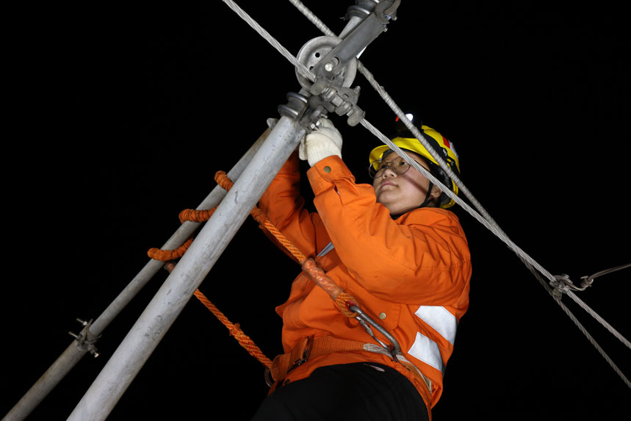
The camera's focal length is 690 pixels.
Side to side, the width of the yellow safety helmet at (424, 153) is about 0.25 m.
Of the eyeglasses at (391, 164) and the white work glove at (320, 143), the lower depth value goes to the white work glove.
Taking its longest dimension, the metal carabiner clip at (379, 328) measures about 0.19 m.
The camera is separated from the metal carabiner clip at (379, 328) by 1.73 m.
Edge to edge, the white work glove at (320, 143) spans 0.12 m.
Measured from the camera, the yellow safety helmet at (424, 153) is 2.26 m away.
